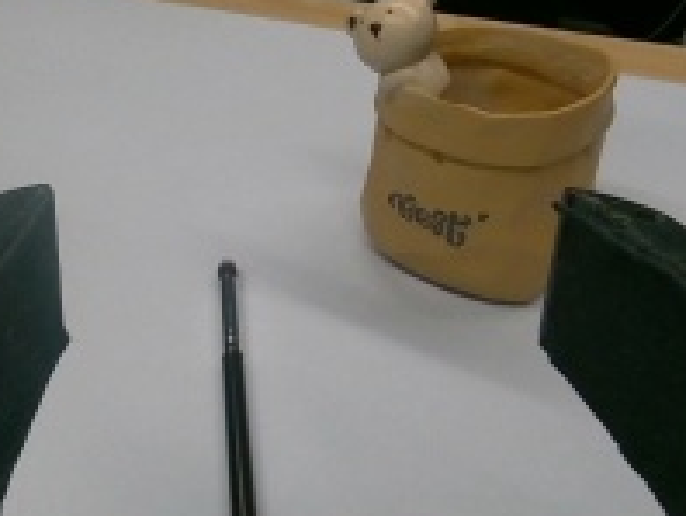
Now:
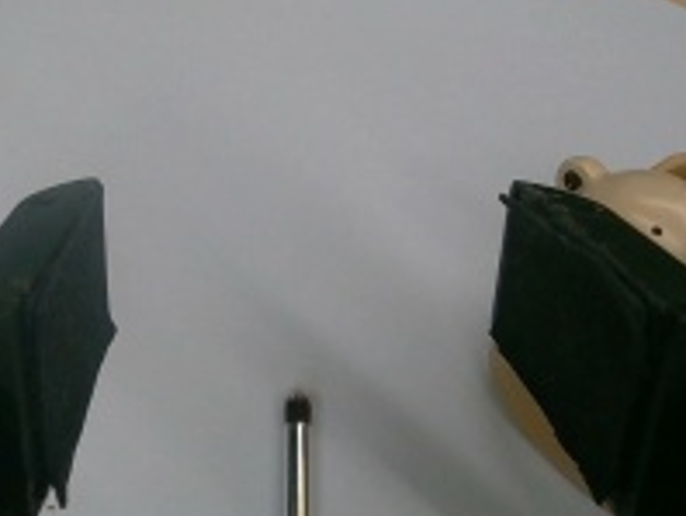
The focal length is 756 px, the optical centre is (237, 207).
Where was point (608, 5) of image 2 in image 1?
hidden
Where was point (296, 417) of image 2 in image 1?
[225, 272]
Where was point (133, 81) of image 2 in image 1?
[99, 136]
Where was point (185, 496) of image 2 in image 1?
[147, 334]
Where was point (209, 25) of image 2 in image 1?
[154, 103]
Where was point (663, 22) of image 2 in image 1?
hidden
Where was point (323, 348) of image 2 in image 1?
[247, 245]
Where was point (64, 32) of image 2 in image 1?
[47, 120]
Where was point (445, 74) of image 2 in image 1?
[326, 105]
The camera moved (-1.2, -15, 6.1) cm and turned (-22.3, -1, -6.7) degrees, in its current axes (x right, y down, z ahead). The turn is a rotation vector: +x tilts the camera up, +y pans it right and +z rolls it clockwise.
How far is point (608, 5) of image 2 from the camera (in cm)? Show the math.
Match in image 1: hidden, so can't triangulate
Depth by eye ~ 32.0 cm
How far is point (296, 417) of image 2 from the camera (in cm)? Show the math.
Match in image 1: (225, 272)
Lens distortion: small
With the camera's turn undone = (225, 272) rotated by (22.3, 1, 6.7) degrees = (248, -30)
Shift in y = -30 - 417 = -447 px
Pixels from centre = -30 - 207 = -237 px
Depth = (focal length * move down - pixels from centre * move ahead) / shift = (756 * (-15) - (-237) * 6.1) / (-447) = (-11340 - (-1445.7)) / (-447) = -9894.3 / (-447) = 22.1 cm
